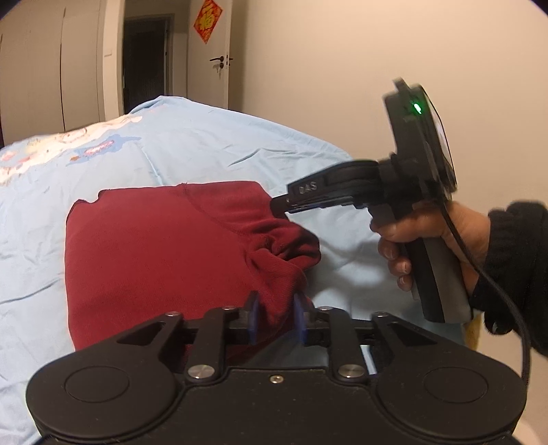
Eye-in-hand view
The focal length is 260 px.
From the lens, the pale blue printed bedspread located at (x=212, y=144) is about 61 cm away.
As the crow flies, the spot at pixel (x=237, y=91) to the pale blue printed bedspread located at (x=212, y=144) is 228 cm.
By my estimate, the dark red knitted garment located at (x=154, y=260) is 20 cm from the camera.
